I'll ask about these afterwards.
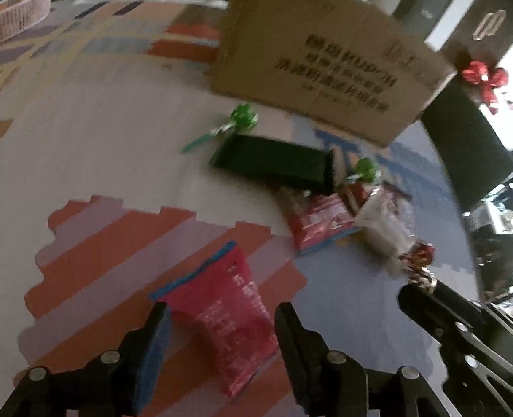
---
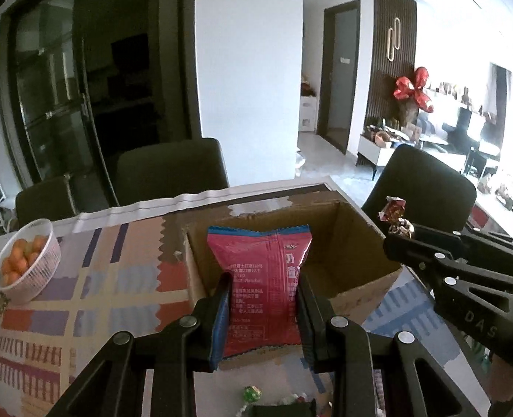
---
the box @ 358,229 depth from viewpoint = 11.7 inches.
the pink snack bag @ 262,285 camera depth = 4.0 inches.
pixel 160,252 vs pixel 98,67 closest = Pixel 160,252.
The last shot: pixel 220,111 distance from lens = 47.8 inches.
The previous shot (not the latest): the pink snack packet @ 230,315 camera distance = 4.9 inches.
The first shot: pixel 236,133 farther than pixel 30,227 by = 3.3 inches.
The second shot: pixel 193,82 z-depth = 42.3 inches.
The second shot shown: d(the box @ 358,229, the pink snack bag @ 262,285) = 9.5 inches.
